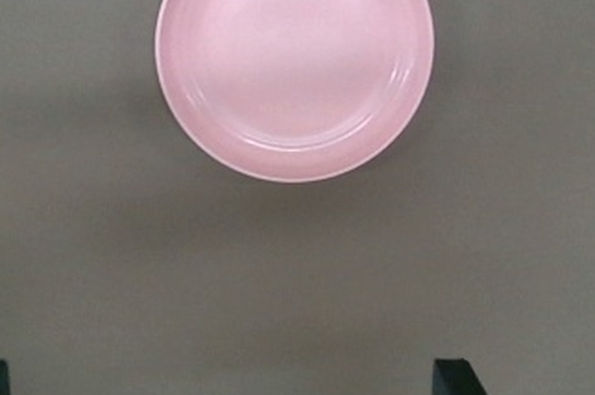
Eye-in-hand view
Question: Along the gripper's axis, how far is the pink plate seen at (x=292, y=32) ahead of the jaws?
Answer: 37.3 centimeters

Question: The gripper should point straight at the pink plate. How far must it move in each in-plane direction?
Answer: Right by 2.8 centimeters / up by 8.4 centimeters

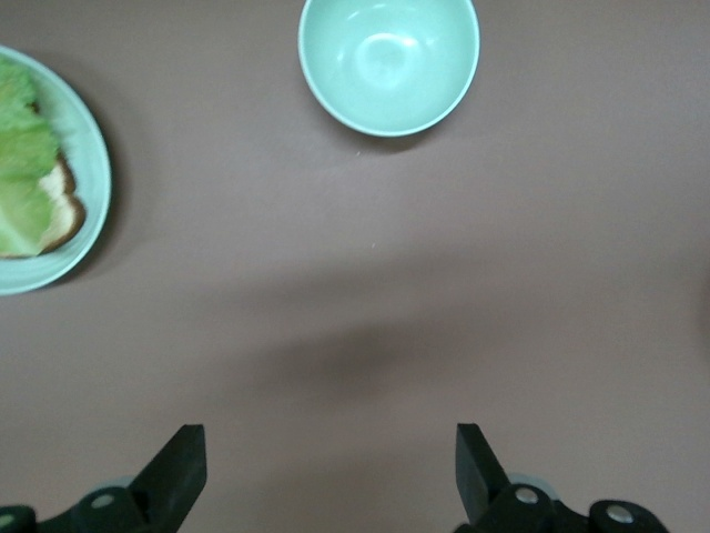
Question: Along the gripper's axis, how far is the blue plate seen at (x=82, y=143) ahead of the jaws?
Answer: 21.0 centimeters

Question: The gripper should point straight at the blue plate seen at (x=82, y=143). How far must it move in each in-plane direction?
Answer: Left by 22.4 centimeters / up by 15.2 centimeters

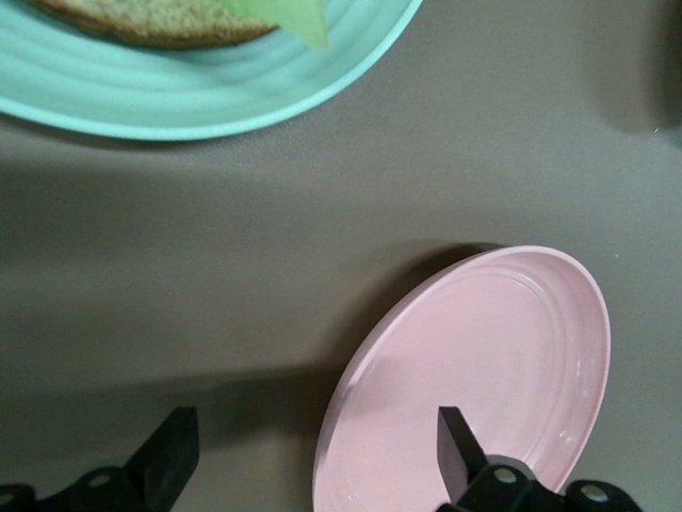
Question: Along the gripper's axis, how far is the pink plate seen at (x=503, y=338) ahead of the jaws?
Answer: 7.0 centimeters

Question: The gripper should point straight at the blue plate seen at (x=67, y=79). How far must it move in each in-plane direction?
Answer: Left by 6.4 centimeters / up by 11.5 centimeters

